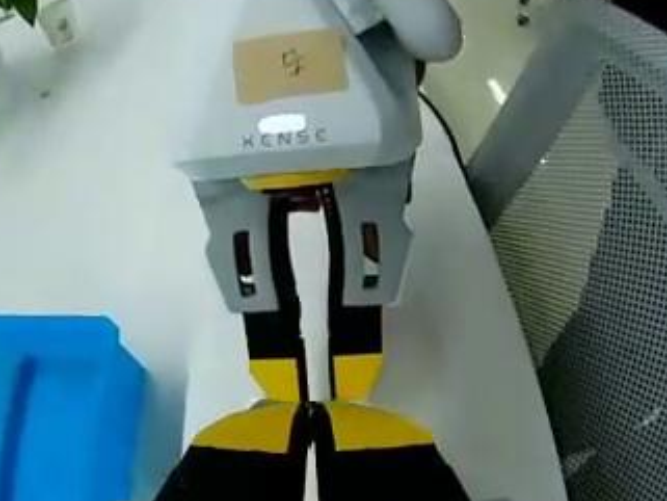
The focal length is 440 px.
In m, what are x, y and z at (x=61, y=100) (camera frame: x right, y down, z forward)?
(-0.356, -0.188, 0.468)

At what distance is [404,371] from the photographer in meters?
0.240

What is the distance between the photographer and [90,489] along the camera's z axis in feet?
0.524

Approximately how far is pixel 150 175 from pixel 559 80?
0.333 metres

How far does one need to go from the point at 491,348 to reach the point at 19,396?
30.7 cm

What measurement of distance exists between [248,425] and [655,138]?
25.2cm

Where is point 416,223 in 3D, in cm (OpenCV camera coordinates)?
(5.8, -1.8, 30.0)

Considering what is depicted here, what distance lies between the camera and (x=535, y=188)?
0.959 ft

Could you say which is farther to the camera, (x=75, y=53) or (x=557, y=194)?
(x=75, y=53)

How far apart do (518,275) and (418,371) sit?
148mm

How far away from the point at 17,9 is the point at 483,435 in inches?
27.02

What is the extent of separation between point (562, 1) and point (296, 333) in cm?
24.6

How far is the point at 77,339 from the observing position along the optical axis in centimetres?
21.7

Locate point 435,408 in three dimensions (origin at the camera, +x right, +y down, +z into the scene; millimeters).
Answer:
(56, 87, 224)

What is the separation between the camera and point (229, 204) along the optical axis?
0.165 metres

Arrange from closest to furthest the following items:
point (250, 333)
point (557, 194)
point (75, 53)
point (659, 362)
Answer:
point (250, 333)
point (659, 362)
point (557, 194)
point (75, 53)

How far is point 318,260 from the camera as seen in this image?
290 millimetres

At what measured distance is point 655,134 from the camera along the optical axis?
0.647 ft

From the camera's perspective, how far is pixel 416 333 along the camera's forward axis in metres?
0.252

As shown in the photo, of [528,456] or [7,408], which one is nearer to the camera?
[528,456]

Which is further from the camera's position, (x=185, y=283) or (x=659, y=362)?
(x=185, y=283)

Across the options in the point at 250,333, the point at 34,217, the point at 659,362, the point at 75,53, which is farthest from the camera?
the point at 75,53

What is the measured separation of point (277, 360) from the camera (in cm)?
18.4
